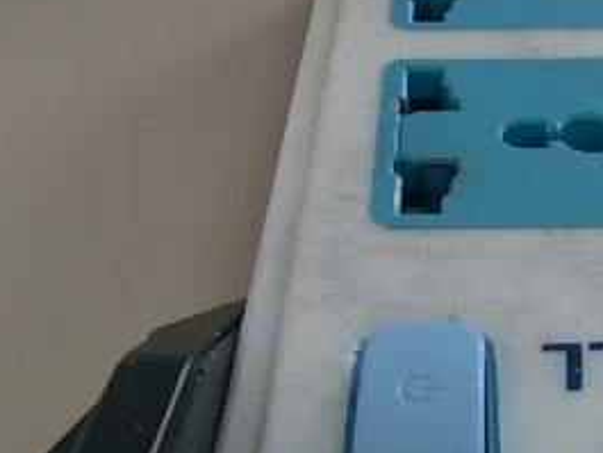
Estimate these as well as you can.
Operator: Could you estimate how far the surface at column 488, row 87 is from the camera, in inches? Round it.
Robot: 4in, roughly.
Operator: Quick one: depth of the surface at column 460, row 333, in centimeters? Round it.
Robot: It's roughly 8cm from the lens.
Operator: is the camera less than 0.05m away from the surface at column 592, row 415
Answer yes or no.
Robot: No.
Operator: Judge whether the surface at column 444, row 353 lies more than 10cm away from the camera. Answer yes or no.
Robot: No.
